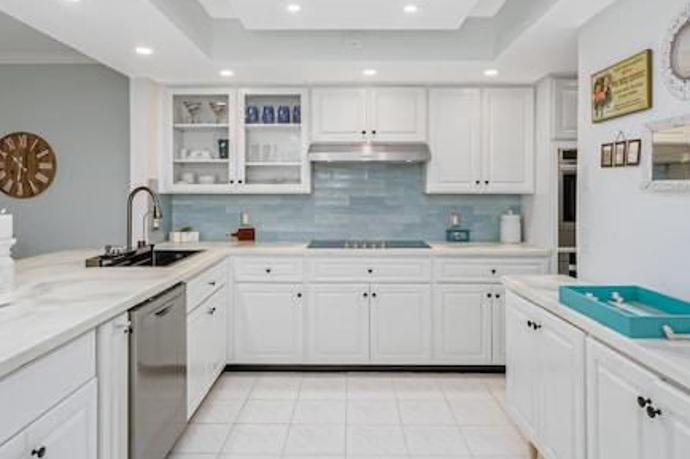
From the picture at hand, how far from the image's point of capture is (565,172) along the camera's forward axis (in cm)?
357

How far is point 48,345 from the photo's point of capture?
1476mm

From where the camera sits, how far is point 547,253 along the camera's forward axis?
11.9ft

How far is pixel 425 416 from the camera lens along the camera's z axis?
9.97 feet

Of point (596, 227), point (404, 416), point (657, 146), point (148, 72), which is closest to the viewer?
point (657, 146)

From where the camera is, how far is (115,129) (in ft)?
13.6

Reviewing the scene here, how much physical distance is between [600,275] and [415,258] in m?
1.43

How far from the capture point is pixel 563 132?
3579mm

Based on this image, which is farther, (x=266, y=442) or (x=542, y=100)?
(x=542, y=100)

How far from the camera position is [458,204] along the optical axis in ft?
13.8

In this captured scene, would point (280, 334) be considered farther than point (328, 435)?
Yes

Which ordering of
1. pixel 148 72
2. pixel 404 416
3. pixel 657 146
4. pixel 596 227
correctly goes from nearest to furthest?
pixel 657 146 < pixel 596 227 < pixel 404 416 < pixel 148 72

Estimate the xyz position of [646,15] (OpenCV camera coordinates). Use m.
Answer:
(1.33, -0.94, 1.99)

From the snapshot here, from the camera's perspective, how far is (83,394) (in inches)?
67.8

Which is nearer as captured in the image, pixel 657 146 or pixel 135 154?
pixel 657 146

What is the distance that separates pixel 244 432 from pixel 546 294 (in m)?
1.86

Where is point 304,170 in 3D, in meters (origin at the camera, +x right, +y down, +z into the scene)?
(-0.34, -0.50, 3.94)

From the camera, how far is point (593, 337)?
5.86 ft

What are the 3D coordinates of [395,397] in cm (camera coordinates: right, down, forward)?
(34, 113, 331)

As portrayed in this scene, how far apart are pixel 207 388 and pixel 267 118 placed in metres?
2.12

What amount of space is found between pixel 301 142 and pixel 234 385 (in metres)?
1.97

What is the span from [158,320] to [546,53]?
2.82m

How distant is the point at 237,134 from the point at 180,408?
2.18m
